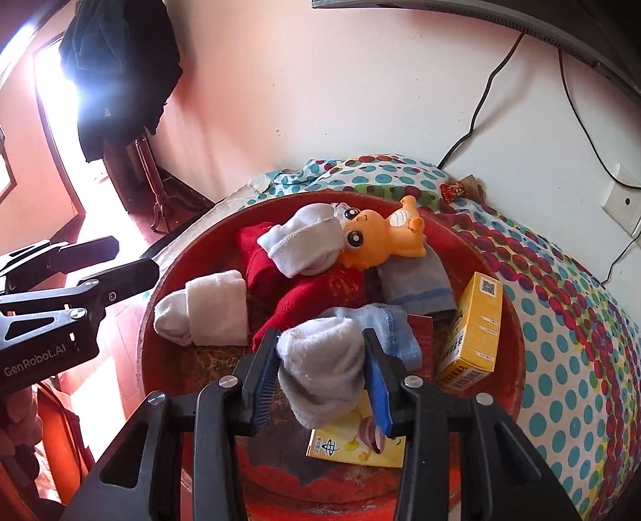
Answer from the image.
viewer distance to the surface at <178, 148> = 46.7 in.
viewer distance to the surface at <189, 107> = 32.5 in.
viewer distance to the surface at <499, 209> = 12.9 in.
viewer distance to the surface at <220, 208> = 23.1 in.
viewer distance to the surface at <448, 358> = 6.1 in.
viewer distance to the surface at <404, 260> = 8.2 in.
